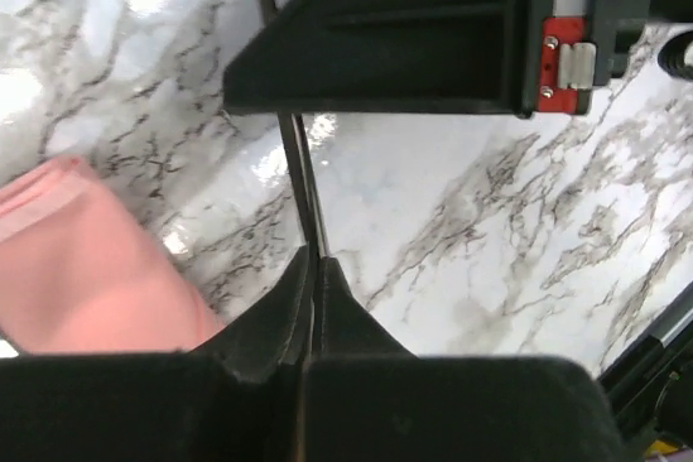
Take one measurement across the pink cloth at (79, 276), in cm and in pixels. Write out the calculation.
Real span ≈ 6.0 cm
Opposite edges: (9, 338), (138, 226)
Span in the image = sqrt((138 - 9)^2 + (338 - 226)^2) = 171 px
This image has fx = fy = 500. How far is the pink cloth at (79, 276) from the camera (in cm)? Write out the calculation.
Depth = focal length * real span / span in the image = 500 * 6.0 / 171 = 17.5 cm
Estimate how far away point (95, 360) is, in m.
0.034
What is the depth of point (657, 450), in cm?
44.1
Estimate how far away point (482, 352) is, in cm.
30.6
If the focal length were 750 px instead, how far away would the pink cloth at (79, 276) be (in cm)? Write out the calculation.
Depth = focal length * real span / span in the image = 750 * 6.0 / 171 = 26.3 cm
